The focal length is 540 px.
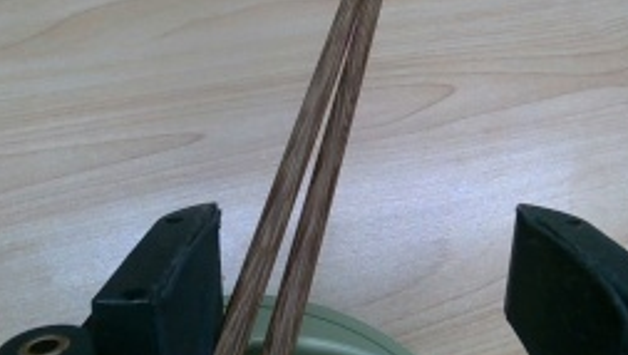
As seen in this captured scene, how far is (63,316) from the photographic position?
162mm

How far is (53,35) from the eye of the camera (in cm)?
20.8

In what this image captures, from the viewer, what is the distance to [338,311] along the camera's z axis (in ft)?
0.557

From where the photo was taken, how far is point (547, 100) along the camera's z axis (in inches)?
8.45

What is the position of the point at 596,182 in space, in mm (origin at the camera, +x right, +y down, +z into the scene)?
(105, 2, 200)

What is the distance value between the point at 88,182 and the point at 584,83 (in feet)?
0.636

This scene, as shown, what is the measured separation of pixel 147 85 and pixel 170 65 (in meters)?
0.012

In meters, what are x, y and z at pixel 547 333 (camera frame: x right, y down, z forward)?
(0.039, 0.026, 0.087)

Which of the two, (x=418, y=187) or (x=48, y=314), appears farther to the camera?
(x=418, y=187)

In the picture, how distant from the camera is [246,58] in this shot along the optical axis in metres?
0.211

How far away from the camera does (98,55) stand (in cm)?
20.6

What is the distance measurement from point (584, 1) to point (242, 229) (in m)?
0.181

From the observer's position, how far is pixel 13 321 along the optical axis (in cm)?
16.0

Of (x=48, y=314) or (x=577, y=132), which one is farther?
(x=577, y=132)

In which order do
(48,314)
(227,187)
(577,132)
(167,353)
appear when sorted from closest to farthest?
(167,353)
(48,314)
(227,187)
(577,132)

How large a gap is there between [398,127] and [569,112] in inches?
2.75

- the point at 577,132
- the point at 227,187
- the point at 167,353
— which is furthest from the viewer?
the point at 577,132

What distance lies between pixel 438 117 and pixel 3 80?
6.33 inches

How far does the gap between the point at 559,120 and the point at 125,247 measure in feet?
0.548

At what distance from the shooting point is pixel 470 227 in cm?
18.8

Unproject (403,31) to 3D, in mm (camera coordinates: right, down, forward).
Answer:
(36, -59, 224)

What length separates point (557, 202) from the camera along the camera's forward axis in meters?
0.195

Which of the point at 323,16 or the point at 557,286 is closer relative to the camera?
the point at 557,286
